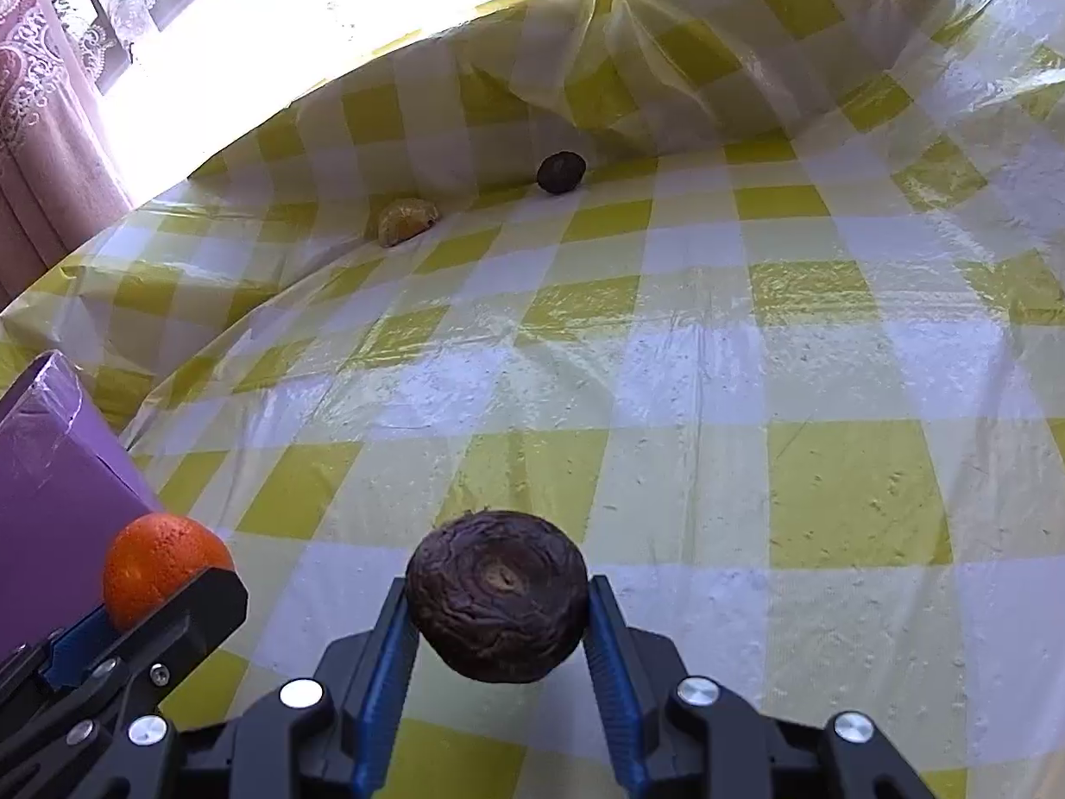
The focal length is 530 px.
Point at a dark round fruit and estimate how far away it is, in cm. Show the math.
Pixel: (497, 581)
Opposite edges: (407, 596), (587, 596)
Size in the image = 587 - 407 = 180 px
Actual size ~ 3.9 cm
Depth = focal length * actual size / size in the image = 530 * 3.9 / 180 = 11.5 cm
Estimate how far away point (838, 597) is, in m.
0.12
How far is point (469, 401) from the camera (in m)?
0.23
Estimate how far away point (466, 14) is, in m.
0.34
